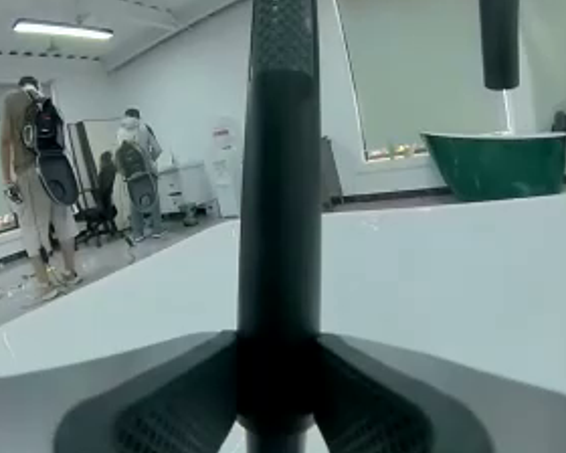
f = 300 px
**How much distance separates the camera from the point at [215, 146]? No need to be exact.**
13 ft

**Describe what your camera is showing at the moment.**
Beyond a dark gripper and a glossy white surface is a bright room with two people wearing backpacks on the left and a green tub-like object on the right.

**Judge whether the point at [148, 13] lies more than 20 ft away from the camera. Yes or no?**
no

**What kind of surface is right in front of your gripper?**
A smooth, glossy white surface

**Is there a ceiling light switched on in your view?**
Yes, a long ceiling light is on at the upper left.

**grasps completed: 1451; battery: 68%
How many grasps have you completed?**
I have completed 1451 grasps.

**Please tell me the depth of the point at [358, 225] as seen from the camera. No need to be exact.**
3 ft

